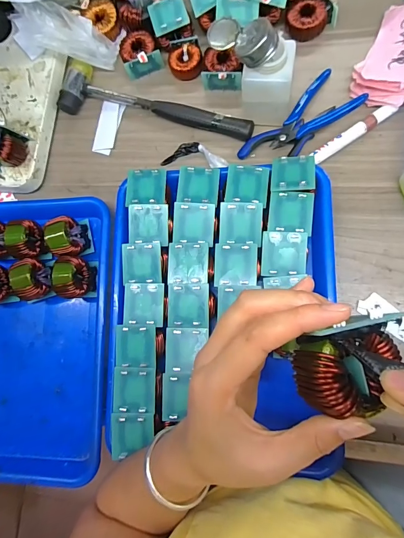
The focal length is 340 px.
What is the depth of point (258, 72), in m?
0.333
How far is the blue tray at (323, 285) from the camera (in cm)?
37.2
